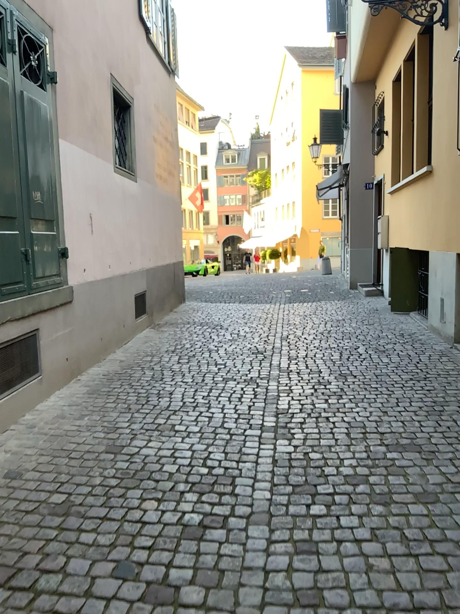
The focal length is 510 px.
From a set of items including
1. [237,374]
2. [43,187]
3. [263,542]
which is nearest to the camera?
[263,542]

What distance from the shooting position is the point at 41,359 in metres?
4.00

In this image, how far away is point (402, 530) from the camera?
87.0 inches

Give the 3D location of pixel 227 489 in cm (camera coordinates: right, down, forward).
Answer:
(-1, 98, 266)

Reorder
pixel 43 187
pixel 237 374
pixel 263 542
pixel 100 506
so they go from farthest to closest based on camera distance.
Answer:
1. pixel 237 374
2. pixel 43 187
3. pixel 100 506
4. pixel 263 542

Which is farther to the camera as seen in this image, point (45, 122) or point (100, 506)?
point (45, 122)

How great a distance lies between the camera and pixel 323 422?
359 cm

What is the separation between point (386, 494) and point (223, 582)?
100 cm

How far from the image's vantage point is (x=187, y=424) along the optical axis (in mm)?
3607

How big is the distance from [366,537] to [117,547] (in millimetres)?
1056

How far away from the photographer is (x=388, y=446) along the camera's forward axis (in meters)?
3.10

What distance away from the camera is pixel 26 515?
2410 millimetres

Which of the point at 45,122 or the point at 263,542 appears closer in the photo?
the point at 263,542

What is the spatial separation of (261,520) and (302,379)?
2.39 m

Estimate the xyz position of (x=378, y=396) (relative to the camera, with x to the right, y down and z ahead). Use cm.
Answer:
(119, 76, 407)

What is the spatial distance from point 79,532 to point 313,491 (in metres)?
1.15

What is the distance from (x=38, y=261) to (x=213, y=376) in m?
1.89

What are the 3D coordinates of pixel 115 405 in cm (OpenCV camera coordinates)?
(-90, 83, 402)

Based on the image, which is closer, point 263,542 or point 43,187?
point 263,542

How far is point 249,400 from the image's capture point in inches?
163

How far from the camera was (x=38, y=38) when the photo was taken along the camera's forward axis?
421 centimetres

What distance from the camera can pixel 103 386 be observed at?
4.53 m

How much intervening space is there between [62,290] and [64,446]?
1.62 metres
